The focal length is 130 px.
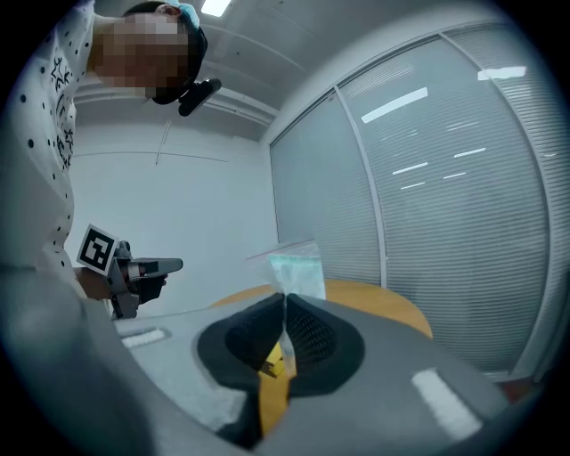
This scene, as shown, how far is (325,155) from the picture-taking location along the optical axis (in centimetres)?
106.3

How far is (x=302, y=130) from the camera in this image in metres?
1.262

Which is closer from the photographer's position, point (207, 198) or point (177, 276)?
point (177, 276)

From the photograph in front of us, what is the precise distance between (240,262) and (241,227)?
41.0cm

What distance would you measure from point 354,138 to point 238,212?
140.5 cm

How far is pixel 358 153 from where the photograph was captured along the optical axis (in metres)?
0.839

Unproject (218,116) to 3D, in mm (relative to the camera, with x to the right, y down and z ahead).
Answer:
(-1058, -1729, 1622)

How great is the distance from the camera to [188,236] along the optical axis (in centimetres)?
120.9

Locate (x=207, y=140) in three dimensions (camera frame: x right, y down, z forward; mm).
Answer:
(-1060, -1170, 1486)

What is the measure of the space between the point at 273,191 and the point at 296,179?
1.323ft

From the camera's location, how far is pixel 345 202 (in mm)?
948

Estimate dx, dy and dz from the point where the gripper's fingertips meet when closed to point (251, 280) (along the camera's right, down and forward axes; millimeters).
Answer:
(-404, 589, 1395)

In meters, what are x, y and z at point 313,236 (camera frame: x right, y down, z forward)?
(0.240, 0.088, 1.193)

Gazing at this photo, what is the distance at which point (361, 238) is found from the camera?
858 millimetres

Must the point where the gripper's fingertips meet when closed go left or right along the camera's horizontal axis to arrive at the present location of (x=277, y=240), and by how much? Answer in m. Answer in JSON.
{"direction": "left", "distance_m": 0.101}

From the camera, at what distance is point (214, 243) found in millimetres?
1353

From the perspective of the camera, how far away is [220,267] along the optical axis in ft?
4.387

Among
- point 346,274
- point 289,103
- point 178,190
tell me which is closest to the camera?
point 346,274

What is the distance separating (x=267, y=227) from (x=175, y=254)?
1.096 meters

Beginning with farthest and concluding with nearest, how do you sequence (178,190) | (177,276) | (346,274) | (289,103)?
(289,103), (178,190), (177,276), (346,274)

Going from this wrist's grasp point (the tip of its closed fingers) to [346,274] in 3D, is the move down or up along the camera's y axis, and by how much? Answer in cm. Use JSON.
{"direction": "down", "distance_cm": 31.2}

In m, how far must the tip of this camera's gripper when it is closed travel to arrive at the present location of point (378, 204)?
0.901

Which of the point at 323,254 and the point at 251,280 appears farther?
the point at 251,280

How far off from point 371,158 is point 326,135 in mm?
492

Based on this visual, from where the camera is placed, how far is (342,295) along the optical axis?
24.93 inches

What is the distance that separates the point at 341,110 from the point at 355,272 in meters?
1.327

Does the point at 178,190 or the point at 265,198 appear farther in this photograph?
the point at 265,198
